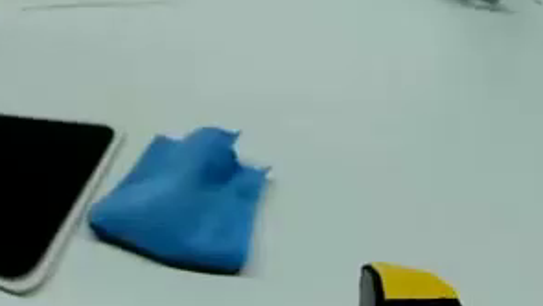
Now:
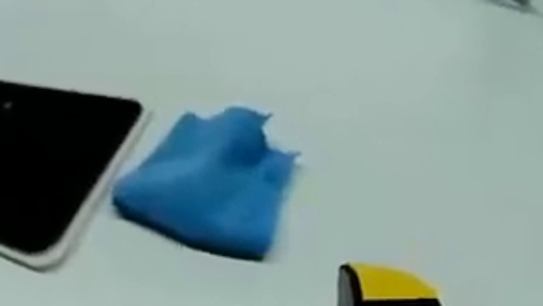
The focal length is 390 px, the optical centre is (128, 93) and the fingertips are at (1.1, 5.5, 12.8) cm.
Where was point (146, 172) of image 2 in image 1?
[120, 195]
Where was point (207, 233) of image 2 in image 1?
[182, 251]
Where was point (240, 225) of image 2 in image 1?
[214, 242]
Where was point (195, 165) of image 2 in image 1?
[168, 185]
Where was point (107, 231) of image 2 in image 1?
[85, 254]
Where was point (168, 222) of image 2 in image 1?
[143, 242]
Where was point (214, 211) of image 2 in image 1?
[188, 229]
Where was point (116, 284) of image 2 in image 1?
[96, 305]
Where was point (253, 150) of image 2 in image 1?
[224, 168]
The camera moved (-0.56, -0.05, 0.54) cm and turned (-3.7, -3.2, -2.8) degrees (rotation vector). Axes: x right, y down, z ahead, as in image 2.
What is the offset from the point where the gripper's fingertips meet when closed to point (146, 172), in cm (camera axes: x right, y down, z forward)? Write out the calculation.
Same point in image 1: (120, 195)
Lens distortion: small
With the camera's turn undone = (120, 195) rotated by (3.7, 3.2, 2.8) degrees = (137, 169)
Shift in x = 137 - 146 = -9 px, too small to triangulate
Estimated depth ~ 23.6 cm
Right of the camera = (x - centre x) * depth / focal length = (146 - 128) * 23.6 / 390 = 1.1 cm
Down from the camera = (y - centre y) * depth / focal length = (172 - 93) * 23.6 / 390 = 4.8 cm
Offset = (right, down, depth) - fingertips = (1.1, 4.8, 23.6) - (1.1, 5.5, 12.8) = (0.0, -0.7, 10.8) cm
Would the fingertips close on that exact spot? no
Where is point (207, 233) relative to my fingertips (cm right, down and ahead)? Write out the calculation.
Same point in image 1: (182, 251)
Lens distortion: too large to triangulate
Estimated depth ~ 19.7 cm
Right of the camera ~ 4.2 cm
Down from the camera ~ 7.5 cm
Offset = (right, down, depth) - fingertips = (4.2, 7.5, 19.7) - (1.1, 5.5, 12.8) = (3.1, 2.0, 6.9) cm
Would the fingertips close on that exact spot? no
